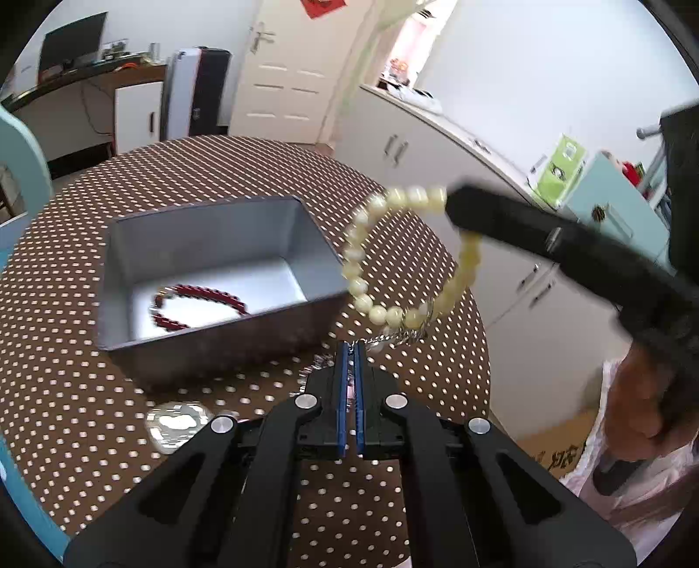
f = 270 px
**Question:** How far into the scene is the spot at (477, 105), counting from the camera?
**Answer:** 108.6 cm

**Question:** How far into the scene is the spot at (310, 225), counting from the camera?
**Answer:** 18.7 cm

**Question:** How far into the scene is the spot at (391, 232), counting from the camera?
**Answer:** 33.3 cm

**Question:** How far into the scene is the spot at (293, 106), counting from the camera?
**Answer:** 182.3 cm

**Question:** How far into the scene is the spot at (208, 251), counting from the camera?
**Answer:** 18.8 cm

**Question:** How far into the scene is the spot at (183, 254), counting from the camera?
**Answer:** 17.5 cm

